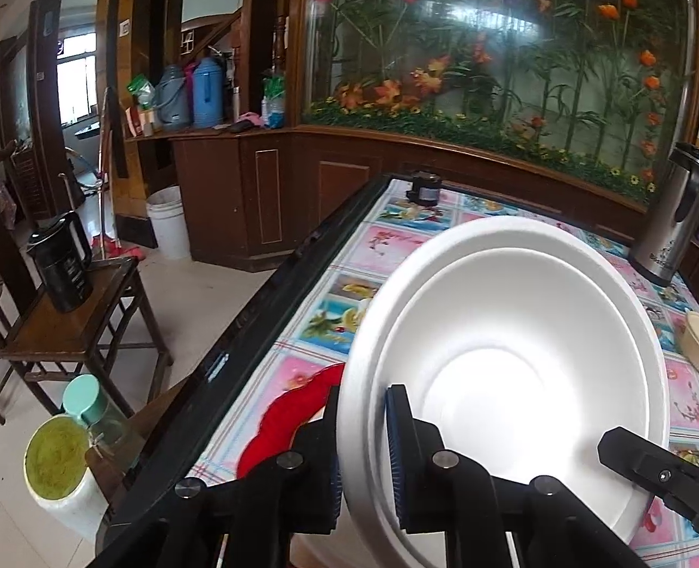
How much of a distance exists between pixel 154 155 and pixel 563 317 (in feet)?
7.063

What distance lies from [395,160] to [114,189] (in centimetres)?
177.6

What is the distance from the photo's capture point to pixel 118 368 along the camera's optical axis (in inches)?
42.57

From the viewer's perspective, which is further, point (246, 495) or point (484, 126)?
point (484, 126)

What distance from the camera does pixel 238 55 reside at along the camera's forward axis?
122.7cm

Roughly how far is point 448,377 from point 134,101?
2.053m

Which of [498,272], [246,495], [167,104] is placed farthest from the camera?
[167,104]

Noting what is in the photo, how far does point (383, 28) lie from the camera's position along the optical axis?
1092 millimetres

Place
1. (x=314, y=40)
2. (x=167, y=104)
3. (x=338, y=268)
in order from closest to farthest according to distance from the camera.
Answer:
1. (x=338, y=268)
2. (x=314, y=40)
3. (x=167, y=104)

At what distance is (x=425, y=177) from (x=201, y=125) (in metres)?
1.292

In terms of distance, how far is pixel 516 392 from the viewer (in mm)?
139

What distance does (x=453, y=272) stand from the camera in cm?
12.9

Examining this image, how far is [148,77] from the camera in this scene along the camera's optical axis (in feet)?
4.581

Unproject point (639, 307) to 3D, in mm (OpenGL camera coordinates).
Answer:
(133, -8, -111)

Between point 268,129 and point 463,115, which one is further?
point 268,129

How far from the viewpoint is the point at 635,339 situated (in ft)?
0.371

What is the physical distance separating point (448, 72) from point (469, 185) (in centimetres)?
49.3

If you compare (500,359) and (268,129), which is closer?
(500,359)

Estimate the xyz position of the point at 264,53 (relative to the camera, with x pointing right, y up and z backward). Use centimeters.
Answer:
(-40.7, 109.0, -127.6)

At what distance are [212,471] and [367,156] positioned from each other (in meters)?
1.352

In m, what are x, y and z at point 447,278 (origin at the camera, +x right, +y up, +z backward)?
(0.039, 0.002, -0.129)

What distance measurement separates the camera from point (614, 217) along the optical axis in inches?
44.30

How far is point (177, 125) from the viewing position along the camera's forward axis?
1.409m
